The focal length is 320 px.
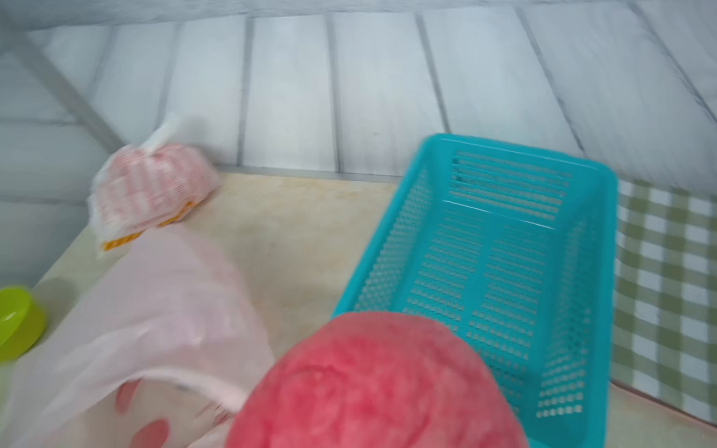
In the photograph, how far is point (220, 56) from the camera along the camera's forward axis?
0.543 metres

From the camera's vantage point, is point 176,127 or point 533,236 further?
point 176,127

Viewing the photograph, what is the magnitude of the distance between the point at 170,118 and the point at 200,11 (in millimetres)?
179

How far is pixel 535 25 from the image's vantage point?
1.281 feet

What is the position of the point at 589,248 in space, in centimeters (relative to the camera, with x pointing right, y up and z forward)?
(28.6, -2.8, 36.5)

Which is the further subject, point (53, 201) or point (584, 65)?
point (53, 201)

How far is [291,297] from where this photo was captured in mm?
470

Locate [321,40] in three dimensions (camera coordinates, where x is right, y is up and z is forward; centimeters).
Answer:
(-5.5, 25.8, 49.4)

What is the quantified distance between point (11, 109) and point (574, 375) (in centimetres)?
89.7

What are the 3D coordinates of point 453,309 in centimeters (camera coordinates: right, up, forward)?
(13.0, -10.9, 41.3)

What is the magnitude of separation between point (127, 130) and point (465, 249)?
2.321 ft

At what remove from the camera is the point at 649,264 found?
15.39 inches

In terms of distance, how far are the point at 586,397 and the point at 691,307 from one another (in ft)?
0.751

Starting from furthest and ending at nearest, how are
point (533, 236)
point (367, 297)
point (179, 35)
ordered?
1. point (179, 35)
2. point (533, 236)
3. point (367, 297)

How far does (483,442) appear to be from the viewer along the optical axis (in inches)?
2.42

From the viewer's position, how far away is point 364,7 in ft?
1.471

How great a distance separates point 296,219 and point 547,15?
45.1cm

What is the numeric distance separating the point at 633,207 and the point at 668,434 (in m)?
0.278

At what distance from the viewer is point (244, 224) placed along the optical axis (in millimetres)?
573

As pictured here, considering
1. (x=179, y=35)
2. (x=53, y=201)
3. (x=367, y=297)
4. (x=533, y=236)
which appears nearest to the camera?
(x=367, y=297)

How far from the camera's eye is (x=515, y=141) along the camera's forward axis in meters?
0.473

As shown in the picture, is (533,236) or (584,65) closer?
(584,65)

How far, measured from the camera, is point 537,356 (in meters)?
0.361
